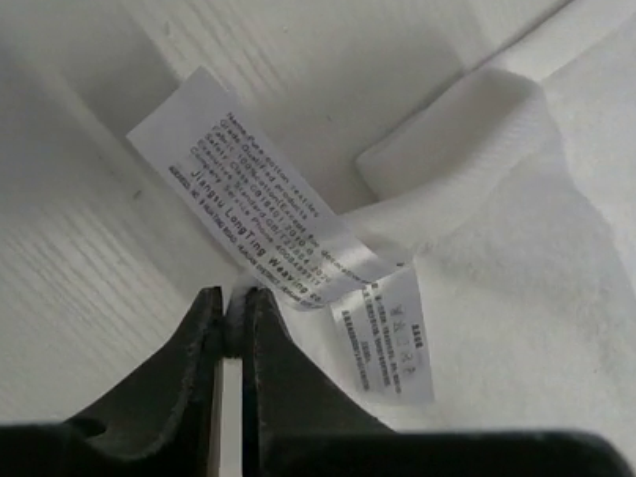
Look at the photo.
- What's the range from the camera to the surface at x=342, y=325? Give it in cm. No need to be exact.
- Somewhere near 20 cm.
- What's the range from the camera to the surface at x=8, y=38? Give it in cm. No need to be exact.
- Somewhere near 14 cm.
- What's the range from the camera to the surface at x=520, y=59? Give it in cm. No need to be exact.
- Somewhere near 21 cm.
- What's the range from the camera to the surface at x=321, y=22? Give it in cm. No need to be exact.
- Somewhere near 18 cm.
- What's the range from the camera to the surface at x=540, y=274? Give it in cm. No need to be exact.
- Somewhere near 25 cm.
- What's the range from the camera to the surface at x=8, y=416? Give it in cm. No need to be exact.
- Somewhere near 19 cm.
